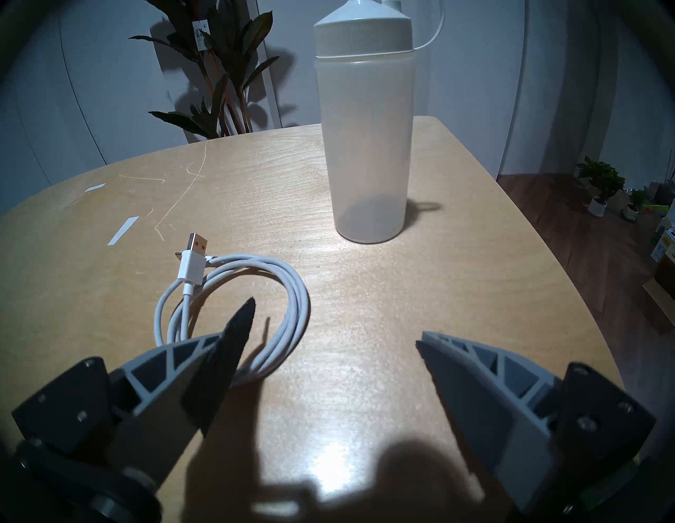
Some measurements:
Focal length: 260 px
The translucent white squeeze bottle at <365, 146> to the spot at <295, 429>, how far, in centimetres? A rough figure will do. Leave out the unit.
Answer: 13
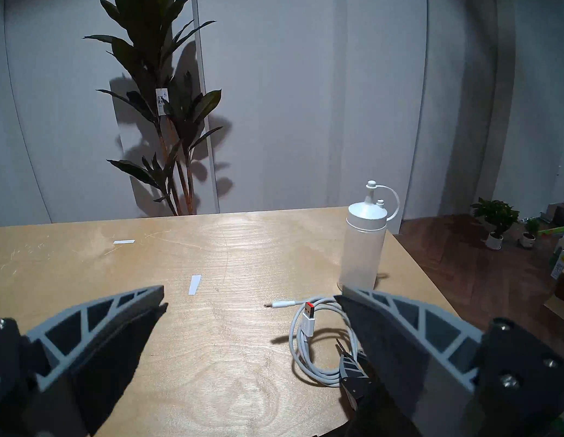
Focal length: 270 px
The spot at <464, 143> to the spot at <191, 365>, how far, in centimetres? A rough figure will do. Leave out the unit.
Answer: 236
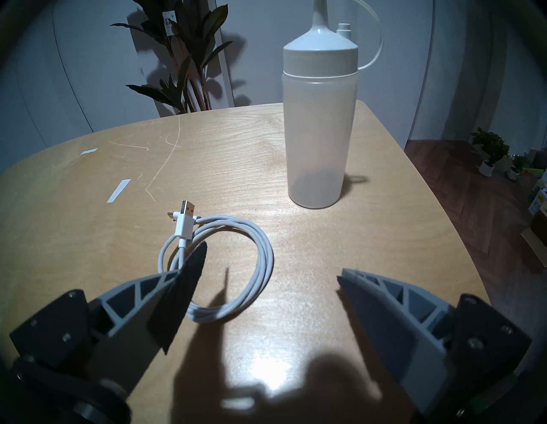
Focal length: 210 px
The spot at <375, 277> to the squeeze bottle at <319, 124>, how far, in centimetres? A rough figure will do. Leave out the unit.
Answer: 10
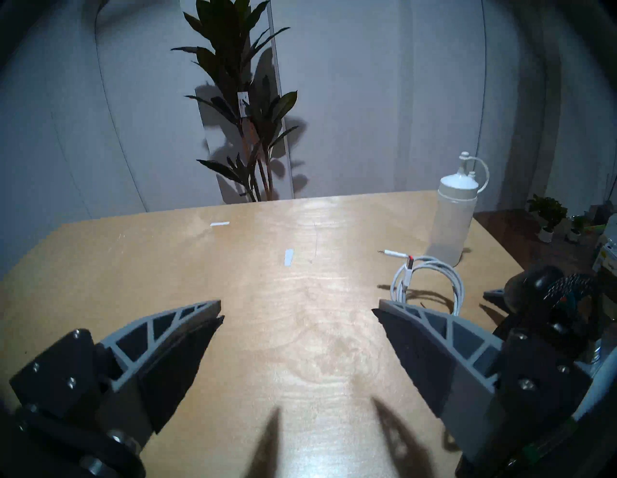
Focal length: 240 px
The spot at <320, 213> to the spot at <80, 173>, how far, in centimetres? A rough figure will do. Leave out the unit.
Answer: 209
